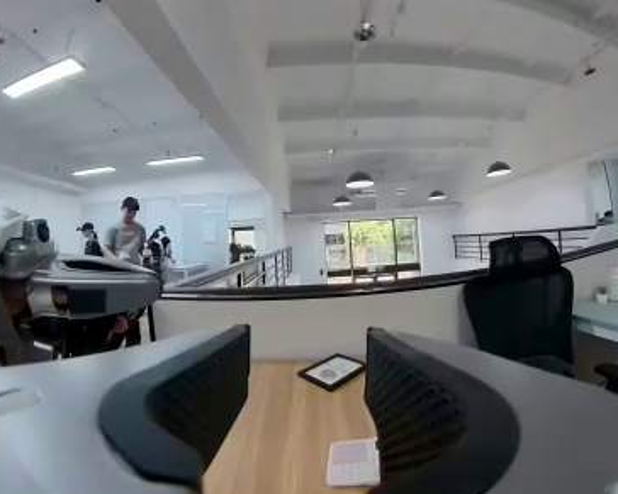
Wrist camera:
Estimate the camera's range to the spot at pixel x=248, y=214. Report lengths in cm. Approx. 553.2 cm.
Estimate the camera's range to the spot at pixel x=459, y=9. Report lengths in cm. Approx. 202.2 cm.
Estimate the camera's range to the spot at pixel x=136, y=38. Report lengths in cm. Approx. 80.5 cm.
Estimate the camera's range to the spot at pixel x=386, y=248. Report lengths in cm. Approx. 636.4 cm.
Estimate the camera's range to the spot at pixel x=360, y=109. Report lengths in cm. Approx. 441.9 cm.
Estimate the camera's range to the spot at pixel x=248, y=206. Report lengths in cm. Approx. 552.7 cm.
